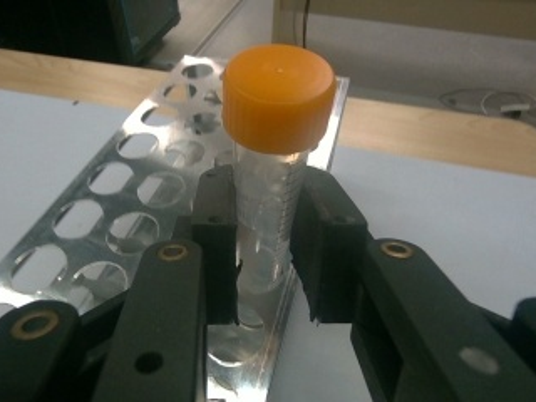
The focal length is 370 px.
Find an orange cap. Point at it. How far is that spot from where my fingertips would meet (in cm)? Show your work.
Where the fingertips would meet: at (266, 222), depth ~ 11.2 cm
Orange cap: at (278, 79), depth ~ 6.1 cm
Forward = object depth - fingertip depth = 6.1 - 11.2 = -5.1 cm
Right of the fingertips ~ -0.2 cm
Down from the fingertips ~ -2.7 cm
Distance = sqrt(forward**2 + right**2 + down**2) = sqrt((-5.1)**2 + (-0.2)**2 + (-2.7)**2) = 5.8 cm
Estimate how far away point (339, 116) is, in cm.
18.7
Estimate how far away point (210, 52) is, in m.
1.86
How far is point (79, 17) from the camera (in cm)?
129.2
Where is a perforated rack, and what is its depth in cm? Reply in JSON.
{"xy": [113, 213], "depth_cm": 14.4}
